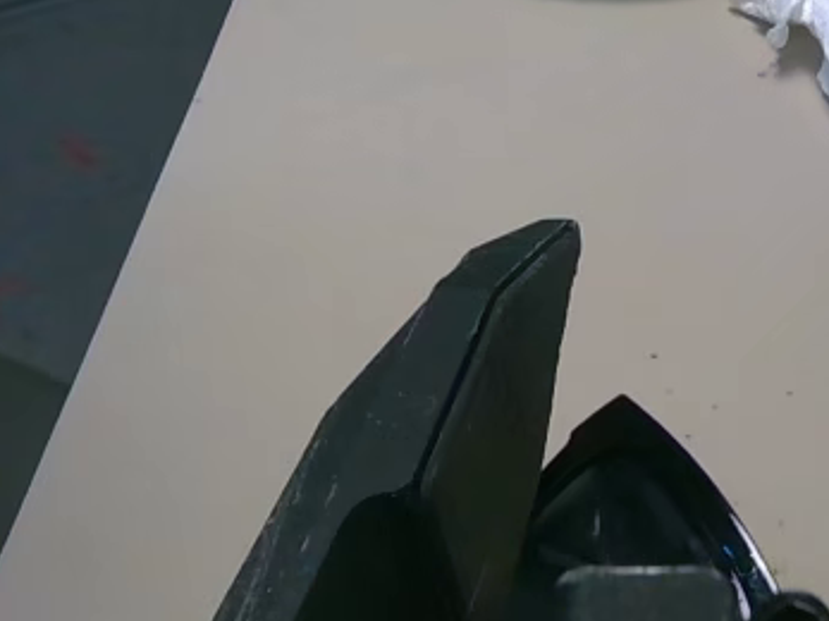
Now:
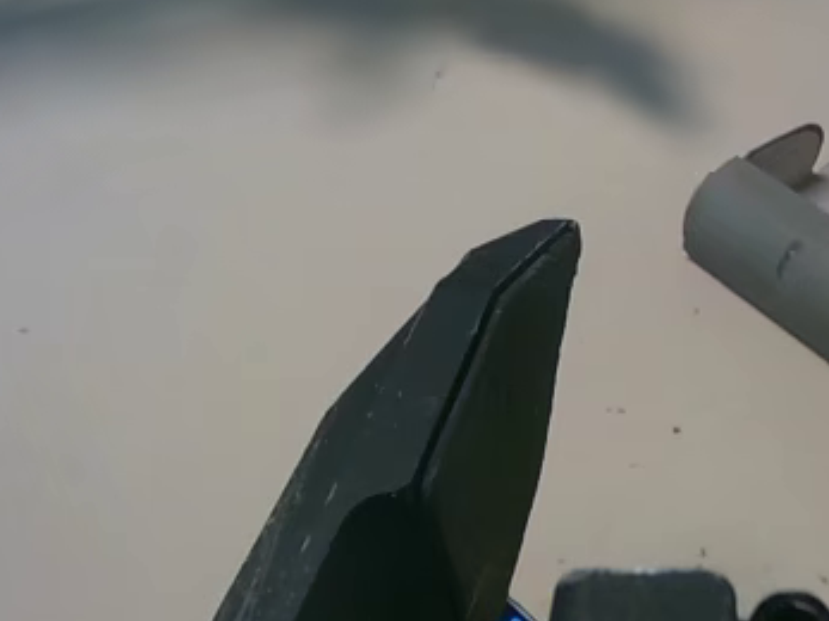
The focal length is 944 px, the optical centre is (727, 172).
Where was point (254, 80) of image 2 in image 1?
[626, 24]
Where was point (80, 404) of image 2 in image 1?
[439, 243]
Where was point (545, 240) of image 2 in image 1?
on the gripper
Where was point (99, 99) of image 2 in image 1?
[504, 5]
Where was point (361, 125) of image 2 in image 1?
[704, 88]
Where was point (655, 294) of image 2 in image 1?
out of view
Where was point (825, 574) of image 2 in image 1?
out of view
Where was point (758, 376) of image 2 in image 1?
out of view
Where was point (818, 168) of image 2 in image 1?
out of view
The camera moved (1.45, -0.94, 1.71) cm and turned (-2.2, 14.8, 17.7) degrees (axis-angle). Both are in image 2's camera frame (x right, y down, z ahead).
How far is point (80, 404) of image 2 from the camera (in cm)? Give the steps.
Same point in image 1: (439, 243)
Lens distortion: too large to triangulate
Depth ≈ 20.3 cm
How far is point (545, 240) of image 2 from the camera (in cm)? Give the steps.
Same point in image 1: it moves with the camera, so can't triangulate
Depth ≈ 11.2 cm
